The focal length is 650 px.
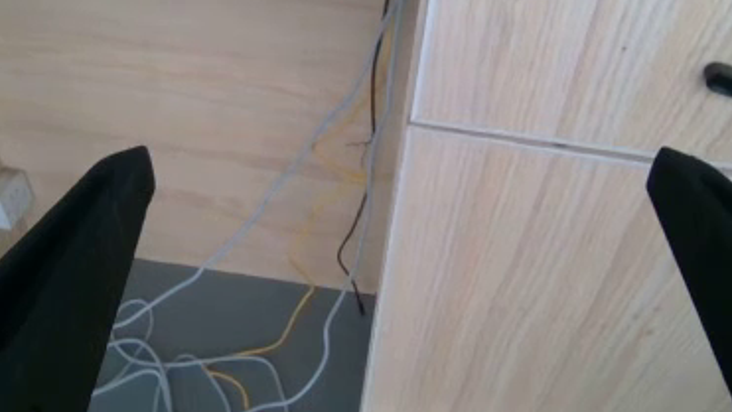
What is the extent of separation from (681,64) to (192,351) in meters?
1.022

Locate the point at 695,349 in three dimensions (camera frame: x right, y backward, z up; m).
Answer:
(0.269, -0.535, -0.117)

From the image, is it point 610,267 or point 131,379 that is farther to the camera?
point 131,379

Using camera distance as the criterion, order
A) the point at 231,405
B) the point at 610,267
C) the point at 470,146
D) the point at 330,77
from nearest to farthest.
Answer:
the point at 470,146 → the point at 610,267 → the point at 330,77 → the point at 231,405

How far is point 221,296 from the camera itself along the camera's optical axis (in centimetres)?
126.7

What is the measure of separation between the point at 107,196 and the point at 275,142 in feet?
3.198

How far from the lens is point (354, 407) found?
113.6 cm

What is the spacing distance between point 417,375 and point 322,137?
52.2cm

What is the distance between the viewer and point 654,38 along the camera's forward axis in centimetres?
35.7

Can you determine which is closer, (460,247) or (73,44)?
(460,247)

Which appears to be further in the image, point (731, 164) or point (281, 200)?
point (281, 200)

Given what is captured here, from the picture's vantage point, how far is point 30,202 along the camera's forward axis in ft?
4.065

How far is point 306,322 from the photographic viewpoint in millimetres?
1233

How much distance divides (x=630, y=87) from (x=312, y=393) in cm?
89.8

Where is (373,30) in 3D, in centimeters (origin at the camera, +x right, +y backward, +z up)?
(1.3, -91.2, 24.8)

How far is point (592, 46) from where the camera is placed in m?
0.365

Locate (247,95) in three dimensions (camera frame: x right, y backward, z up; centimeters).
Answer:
(-18.4, -101.9, 17.4)

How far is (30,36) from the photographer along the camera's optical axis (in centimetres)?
100.0

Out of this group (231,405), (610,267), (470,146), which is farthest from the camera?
(231,405)

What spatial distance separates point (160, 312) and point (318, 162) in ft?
1.450

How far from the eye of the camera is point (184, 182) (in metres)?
1.168

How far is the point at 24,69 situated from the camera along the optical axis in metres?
1.046

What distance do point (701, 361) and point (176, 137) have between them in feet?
2.790
